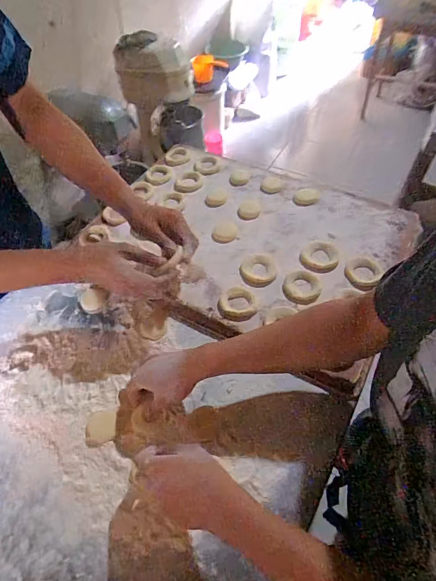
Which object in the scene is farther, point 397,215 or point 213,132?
point 213,132

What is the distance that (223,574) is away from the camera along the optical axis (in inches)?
16.97

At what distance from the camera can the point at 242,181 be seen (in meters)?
0.86

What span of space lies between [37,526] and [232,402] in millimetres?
302

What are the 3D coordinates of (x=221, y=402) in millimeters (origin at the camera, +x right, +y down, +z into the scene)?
(5, 172, 566)

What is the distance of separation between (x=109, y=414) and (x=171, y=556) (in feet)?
0.67

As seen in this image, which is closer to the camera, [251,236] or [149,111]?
[251,236]

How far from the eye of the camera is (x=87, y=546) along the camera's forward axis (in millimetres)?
462

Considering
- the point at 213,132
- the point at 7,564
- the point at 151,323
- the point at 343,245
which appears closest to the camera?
the point at 7,564

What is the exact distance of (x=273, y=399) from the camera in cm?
56.5

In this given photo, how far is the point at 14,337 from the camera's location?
25.53 inches

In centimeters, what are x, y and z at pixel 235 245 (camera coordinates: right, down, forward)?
(3.4, -8.8, 72.7)

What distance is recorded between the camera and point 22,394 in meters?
0.57

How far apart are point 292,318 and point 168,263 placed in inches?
8.58

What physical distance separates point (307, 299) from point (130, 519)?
423 mm

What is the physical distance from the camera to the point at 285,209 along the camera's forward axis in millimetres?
793

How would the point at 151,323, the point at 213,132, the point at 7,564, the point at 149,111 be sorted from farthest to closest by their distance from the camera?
the point at 213,132, the point at 149,111, the point at 151,323, the point at 7,564

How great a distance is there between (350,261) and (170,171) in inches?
18.90

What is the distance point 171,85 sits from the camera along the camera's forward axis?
6.777 feet

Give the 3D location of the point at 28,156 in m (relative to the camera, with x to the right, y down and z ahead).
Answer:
(-0.356, -0.252, 0.693)

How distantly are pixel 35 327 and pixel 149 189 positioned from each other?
0.39 meters

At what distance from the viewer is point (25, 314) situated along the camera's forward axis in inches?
26.60

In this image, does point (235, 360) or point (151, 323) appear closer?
point (235, 360)
